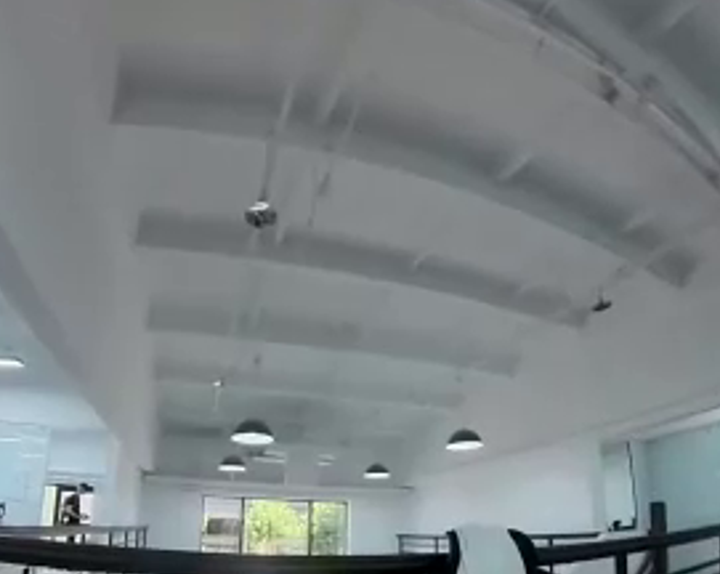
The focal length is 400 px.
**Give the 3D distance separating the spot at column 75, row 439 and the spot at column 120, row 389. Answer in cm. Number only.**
154.2

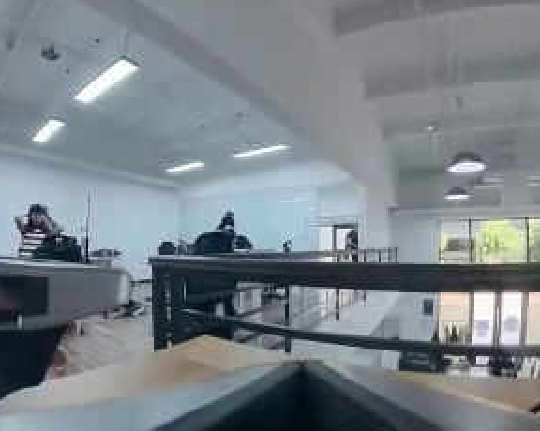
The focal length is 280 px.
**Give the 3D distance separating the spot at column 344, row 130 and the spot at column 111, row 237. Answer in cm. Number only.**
499.7

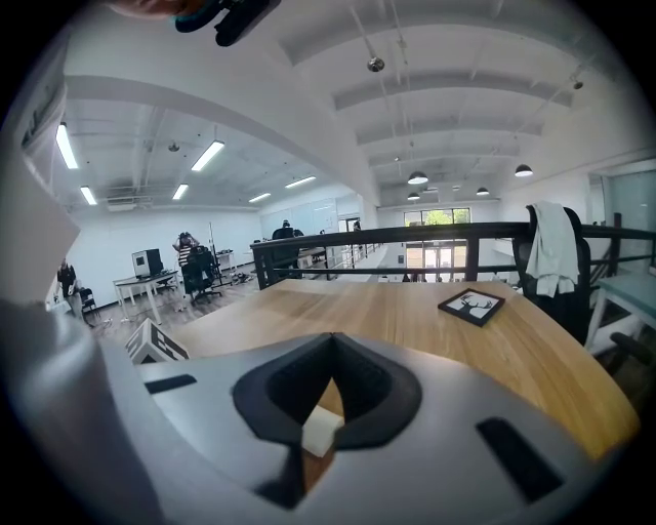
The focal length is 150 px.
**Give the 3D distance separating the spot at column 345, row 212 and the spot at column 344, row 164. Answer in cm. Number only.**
207.1

